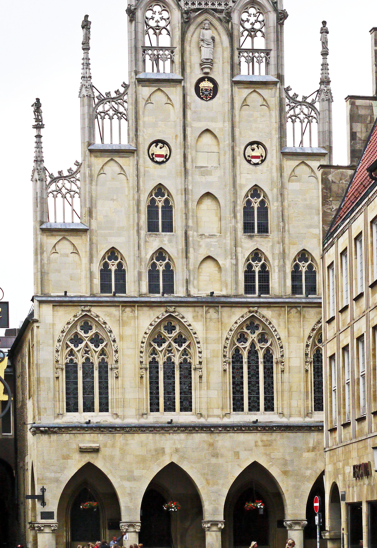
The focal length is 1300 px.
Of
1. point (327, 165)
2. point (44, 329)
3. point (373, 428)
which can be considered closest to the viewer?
point (373, 428)

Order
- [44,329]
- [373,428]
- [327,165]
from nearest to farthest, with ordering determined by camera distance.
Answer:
[373,428]
[327,165]
[44,329]

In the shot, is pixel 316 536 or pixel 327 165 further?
pixel 316 536

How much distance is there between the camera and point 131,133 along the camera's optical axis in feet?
173

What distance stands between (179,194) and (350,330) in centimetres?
2024

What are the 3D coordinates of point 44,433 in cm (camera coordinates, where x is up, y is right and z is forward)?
(-620, -559, 5055)

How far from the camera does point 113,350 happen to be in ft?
169

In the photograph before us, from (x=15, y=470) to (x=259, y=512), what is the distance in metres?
16.0

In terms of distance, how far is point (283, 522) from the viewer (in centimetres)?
5339

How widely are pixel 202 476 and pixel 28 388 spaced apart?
9514 millimetres

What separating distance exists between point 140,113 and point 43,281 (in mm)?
7959

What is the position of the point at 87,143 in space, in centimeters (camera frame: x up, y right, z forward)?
(528, -409, 5252)

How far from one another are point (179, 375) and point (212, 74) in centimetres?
1253

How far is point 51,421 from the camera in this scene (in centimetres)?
5076

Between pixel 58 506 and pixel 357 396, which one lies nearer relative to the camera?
pixel 357 396

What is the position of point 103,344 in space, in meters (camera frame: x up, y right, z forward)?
(-2.80, -3.36, 51.55)

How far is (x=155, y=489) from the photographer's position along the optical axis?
53.4m

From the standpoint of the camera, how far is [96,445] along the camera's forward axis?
50632mm

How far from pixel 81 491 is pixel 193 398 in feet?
19.9

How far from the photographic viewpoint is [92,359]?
169ft

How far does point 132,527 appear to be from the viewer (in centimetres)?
5077

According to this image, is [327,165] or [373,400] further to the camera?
[327,165]

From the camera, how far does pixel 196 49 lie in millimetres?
53761
